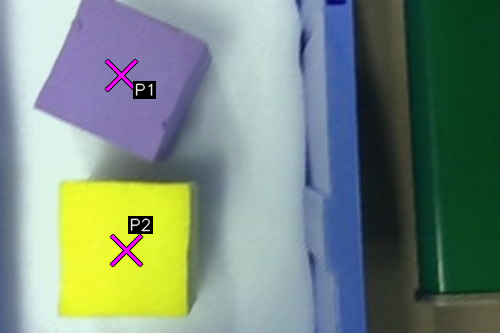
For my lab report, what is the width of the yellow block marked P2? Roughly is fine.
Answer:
0.06 m
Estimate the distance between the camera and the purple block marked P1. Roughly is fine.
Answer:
0.35 m
